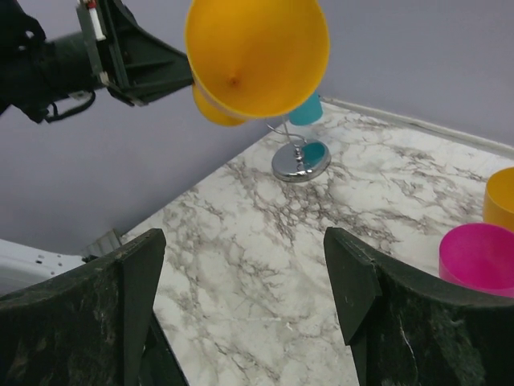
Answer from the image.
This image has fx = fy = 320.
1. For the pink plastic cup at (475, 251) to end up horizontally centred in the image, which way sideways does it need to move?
left
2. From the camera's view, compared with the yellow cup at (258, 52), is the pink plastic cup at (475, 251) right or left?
right
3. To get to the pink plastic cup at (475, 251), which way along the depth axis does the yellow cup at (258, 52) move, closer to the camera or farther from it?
farther
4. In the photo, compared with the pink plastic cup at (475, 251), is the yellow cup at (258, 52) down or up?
up
